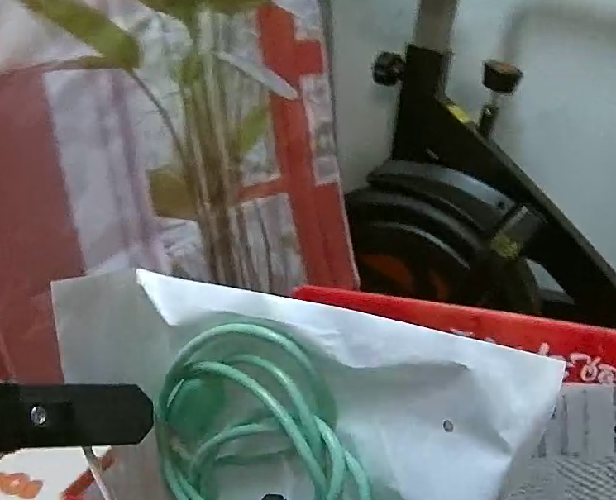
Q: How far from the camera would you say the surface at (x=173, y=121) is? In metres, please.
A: 0.633 metres.
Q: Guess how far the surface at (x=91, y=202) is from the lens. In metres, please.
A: 0.570 metres.
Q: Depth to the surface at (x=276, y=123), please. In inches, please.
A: 29.6 inches.
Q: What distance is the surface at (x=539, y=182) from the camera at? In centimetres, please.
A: 108.5 centimetres.
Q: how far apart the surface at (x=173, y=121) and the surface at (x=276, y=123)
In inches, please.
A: 6.2 inches.
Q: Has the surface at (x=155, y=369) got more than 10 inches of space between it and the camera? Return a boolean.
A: False
